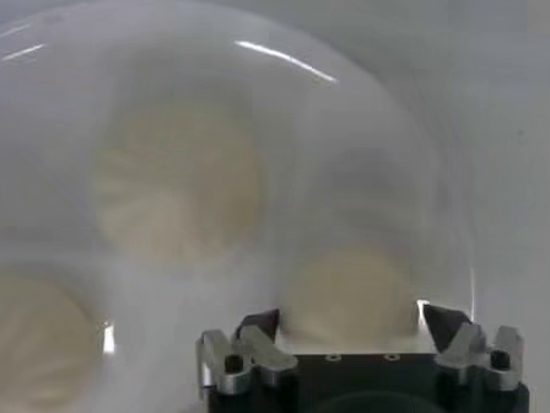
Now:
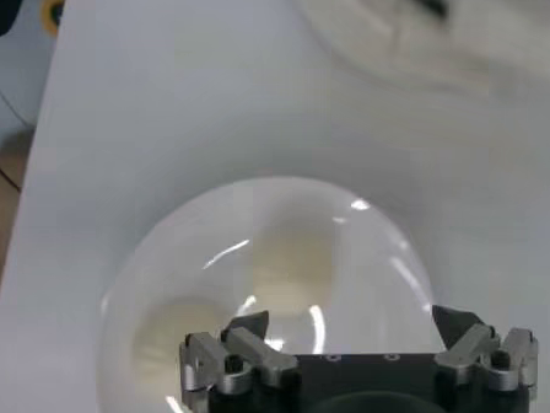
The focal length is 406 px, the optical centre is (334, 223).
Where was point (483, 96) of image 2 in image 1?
out of view
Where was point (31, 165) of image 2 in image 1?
out of view
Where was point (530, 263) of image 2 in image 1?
out of view
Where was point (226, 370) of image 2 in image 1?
on the gripper
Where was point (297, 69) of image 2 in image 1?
out of view
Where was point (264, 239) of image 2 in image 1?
[117, 133]
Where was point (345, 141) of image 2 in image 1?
out of view
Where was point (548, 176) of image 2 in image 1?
out of view
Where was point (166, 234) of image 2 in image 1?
out of view
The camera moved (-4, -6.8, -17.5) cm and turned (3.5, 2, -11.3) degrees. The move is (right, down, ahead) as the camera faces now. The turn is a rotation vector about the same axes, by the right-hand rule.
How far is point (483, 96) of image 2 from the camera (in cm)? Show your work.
In image 1: out of view, so can't triangulate
Depth ≈ 44.1 cm
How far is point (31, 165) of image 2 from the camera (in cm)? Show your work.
In image 1: out of view, so can't triangulate
Depth ≈ 32.8 cm
